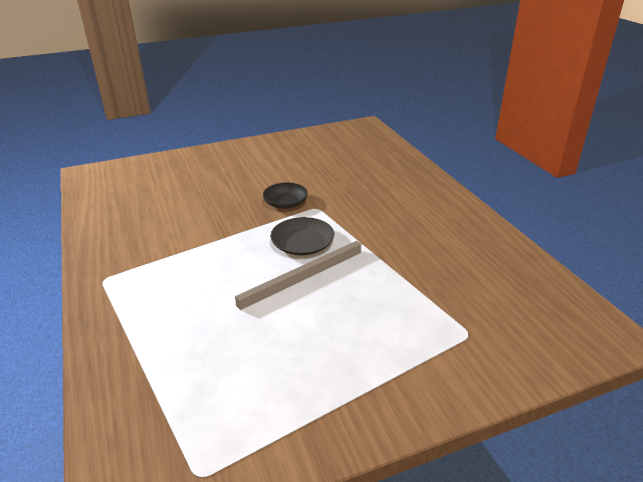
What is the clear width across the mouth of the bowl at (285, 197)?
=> 7.7 centimetres
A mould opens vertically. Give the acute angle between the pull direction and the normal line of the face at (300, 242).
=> 0 degrees
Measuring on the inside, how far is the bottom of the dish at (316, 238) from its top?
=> 1.4 centimetres
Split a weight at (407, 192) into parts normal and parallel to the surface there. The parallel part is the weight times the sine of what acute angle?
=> 0 degrees
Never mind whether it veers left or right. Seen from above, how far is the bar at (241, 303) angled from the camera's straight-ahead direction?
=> 53 degrees
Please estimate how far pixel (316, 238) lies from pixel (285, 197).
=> 14.8 centimetres
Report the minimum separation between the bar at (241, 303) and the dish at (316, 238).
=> 1.8 centimetres
